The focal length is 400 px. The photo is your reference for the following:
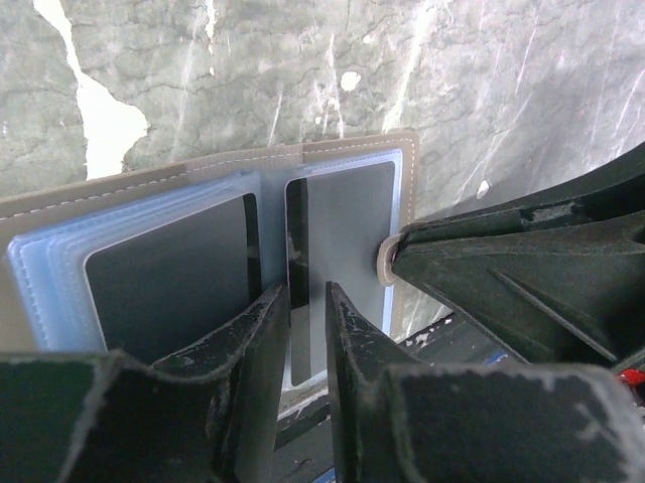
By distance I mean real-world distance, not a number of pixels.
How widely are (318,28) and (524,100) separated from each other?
132 mm

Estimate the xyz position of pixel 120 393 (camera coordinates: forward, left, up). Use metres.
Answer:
(0.036, 0.018, -0.014)

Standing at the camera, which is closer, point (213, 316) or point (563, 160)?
point (213, 316)

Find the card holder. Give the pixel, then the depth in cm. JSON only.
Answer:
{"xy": [353, 146], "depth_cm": 15.0}

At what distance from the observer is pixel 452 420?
0.031 metres

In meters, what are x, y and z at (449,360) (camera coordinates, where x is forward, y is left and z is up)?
(0.253, -0.083, -0.075)

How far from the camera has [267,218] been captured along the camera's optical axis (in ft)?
0.426

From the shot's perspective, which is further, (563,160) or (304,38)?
(563,160)

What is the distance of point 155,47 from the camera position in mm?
103

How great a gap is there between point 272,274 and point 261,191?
0.029m

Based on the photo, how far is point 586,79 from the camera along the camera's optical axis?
0.232 m

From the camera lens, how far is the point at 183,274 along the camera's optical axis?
0.368ft

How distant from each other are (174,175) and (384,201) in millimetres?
83

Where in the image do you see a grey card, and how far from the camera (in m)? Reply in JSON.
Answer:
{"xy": [353, 231], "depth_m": 0.155}

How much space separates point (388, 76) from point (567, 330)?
0.115 meters

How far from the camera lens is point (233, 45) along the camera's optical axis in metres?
0.114

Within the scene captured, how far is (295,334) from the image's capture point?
156 millimetres

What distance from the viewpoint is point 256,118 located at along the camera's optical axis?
12.5 cm

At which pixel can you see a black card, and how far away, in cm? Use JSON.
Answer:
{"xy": [166, 282], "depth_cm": 10.9}
